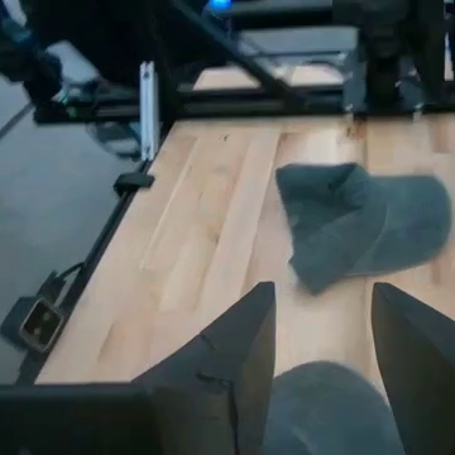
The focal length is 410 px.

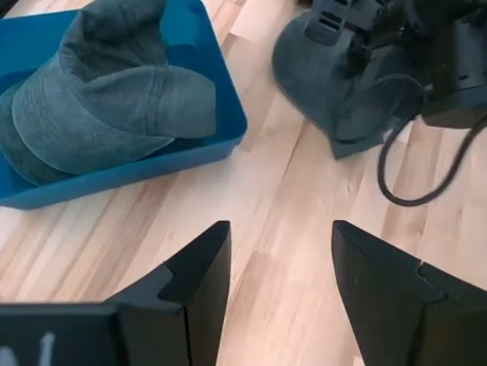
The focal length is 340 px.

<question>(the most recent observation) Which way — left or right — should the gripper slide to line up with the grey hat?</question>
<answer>left</answer>
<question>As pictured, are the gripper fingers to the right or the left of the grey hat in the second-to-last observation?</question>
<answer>left</answer>
